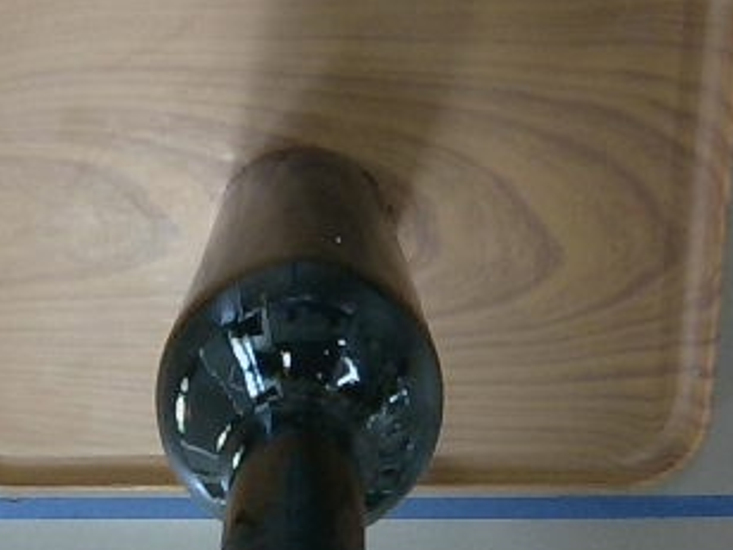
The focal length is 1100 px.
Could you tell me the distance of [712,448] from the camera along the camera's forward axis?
1.526ft

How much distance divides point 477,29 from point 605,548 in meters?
0.23

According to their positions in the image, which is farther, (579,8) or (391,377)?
(579,8)

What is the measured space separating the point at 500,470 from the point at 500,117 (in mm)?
146

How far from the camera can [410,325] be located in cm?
27.5

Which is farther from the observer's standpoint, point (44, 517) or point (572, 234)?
point (44, 517)

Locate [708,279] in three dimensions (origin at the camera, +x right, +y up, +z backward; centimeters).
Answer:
(13.0, -0.1, -43.7)

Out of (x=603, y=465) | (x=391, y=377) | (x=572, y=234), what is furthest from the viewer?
(x=603, y=465)

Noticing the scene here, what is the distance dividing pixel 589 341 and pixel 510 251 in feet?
0.16

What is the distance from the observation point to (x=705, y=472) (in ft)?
1.54

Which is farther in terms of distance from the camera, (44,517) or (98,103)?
(44,517)

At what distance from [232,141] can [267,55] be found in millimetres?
35

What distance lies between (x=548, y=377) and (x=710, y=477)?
0.268 ft

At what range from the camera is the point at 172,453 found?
270mm

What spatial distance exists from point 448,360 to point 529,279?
0.149 feet

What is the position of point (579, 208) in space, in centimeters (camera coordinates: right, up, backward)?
(8.0, 2.6, -42.7)

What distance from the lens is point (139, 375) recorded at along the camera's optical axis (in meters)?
0.44

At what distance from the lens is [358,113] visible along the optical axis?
411 millimetres

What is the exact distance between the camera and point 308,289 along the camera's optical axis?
263 millimetres

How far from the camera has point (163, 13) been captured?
1.296 ft

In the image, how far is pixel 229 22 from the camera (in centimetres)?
39.8

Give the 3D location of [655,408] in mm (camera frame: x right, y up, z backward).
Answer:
(114, -53, -455)

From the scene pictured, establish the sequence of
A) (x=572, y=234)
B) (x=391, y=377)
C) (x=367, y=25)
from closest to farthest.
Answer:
(x=391, y=377) → (x=367, y=25) → (x=572, y=234)
